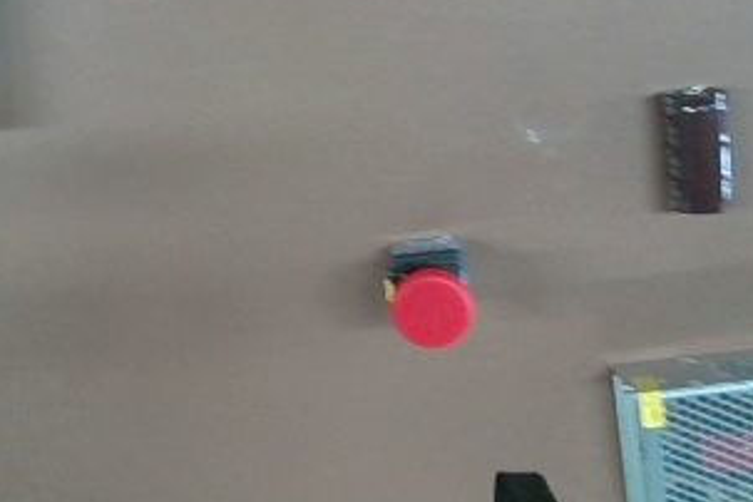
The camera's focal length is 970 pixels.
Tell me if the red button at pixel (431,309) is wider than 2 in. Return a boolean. false
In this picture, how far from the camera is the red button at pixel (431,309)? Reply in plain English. Maybe 17.8 in.
